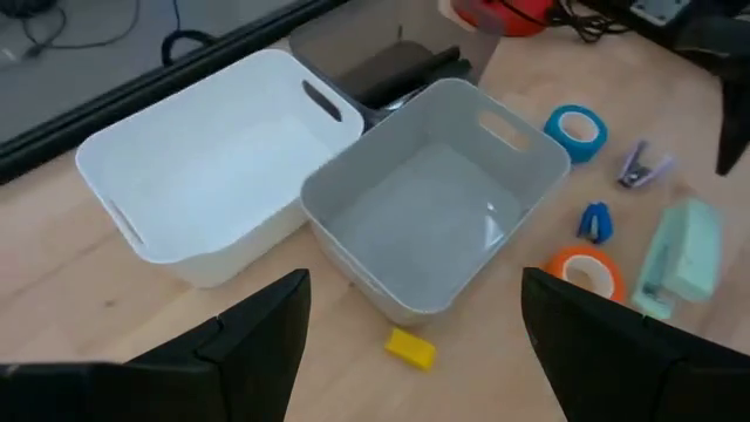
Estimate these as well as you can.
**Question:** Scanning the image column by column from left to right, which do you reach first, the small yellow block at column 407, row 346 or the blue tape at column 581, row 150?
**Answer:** The small yellow block

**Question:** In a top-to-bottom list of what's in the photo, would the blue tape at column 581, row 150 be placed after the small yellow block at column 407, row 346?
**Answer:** No

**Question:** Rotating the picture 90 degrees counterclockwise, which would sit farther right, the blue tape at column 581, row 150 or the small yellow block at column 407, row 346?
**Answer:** The small yellow block

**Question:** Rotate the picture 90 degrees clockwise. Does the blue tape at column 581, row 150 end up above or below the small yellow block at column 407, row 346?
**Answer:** Below

